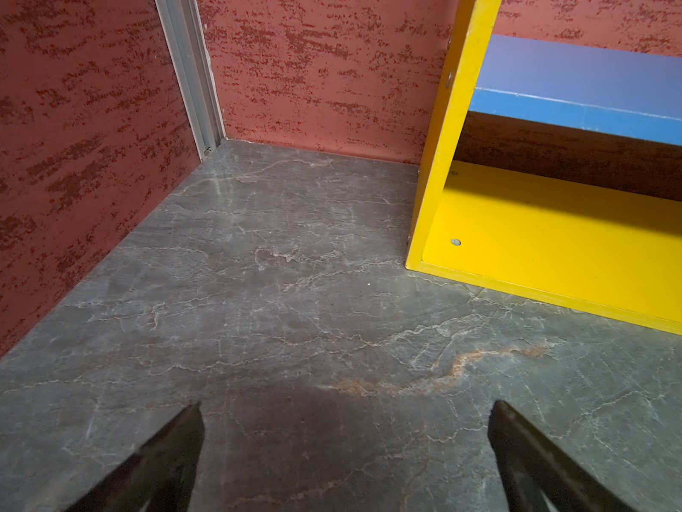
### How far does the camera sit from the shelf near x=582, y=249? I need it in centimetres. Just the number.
27.7

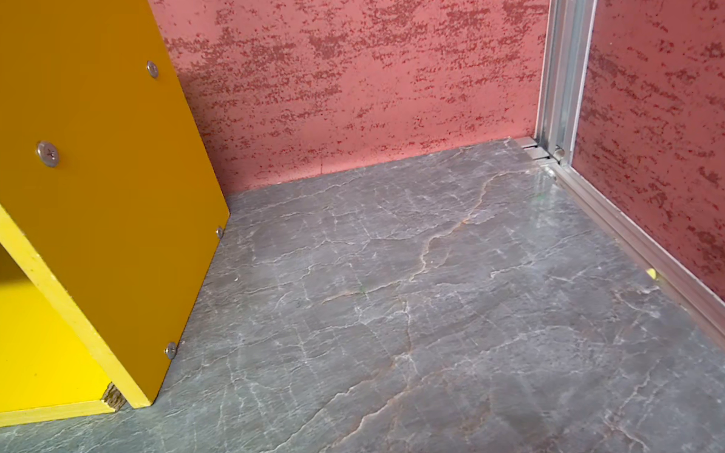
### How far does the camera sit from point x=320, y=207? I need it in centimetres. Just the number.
39.8

